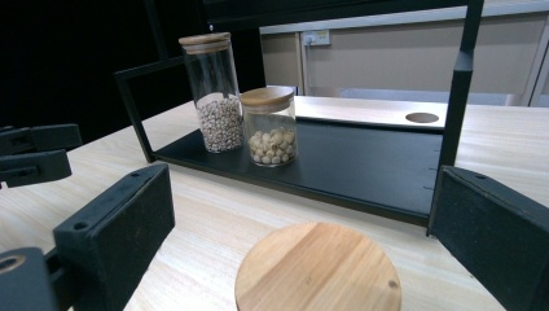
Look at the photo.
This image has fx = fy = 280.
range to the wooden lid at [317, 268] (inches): 6.0
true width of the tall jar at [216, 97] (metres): 0.065
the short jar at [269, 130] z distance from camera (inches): 13.9
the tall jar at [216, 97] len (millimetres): 166
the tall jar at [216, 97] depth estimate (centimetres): 40.1
